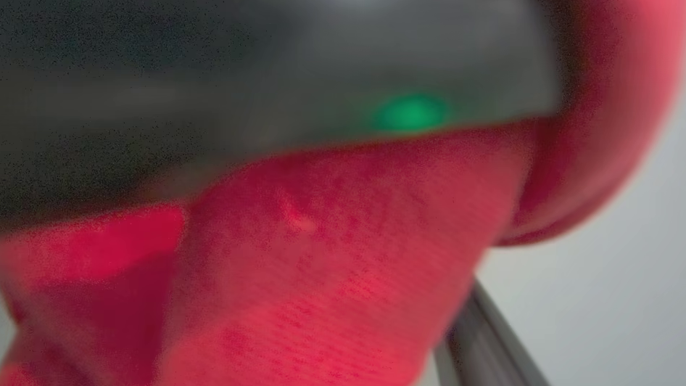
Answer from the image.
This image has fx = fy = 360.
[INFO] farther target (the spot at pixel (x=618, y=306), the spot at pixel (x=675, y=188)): spot at pixel (x=618, y=306)
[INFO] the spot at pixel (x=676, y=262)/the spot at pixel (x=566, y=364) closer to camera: spot at pixel (x=676, y=262)
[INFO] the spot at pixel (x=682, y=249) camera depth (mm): 438
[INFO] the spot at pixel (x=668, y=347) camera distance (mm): 474
